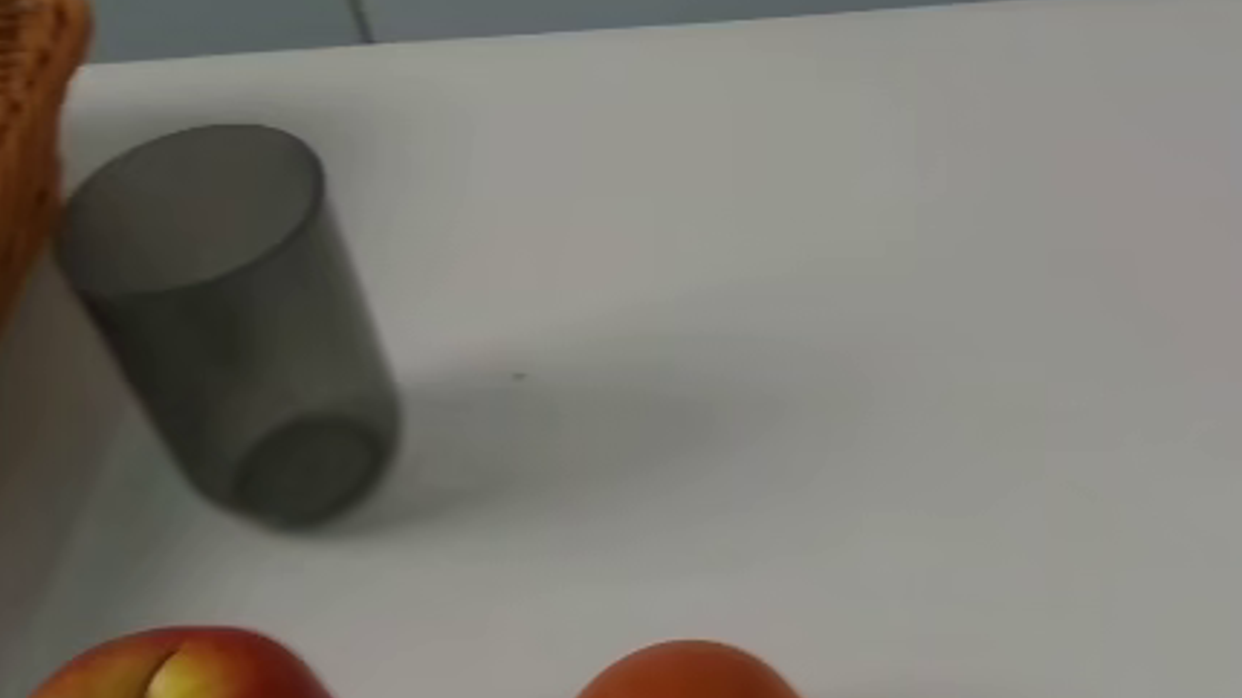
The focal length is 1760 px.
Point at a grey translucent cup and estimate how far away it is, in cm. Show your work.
Position in the image: (201, 247)
Edges: (166, 136), (293, 524)
Size in the image = sqrt((293 - 166)^2 + (524 - 136)^2) = 408 px
Physical size: about 11.2 cm
Depth = focal length * physical size / size in the image = 1760 * 11.2 / 408 = 48.3 cm
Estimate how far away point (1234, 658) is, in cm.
46.5
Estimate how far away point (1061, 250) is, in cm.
57.6
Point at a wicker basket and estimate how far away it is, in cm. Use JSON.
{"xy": [7, 30], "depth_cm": 59.5}
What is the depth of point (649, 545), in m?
0.503
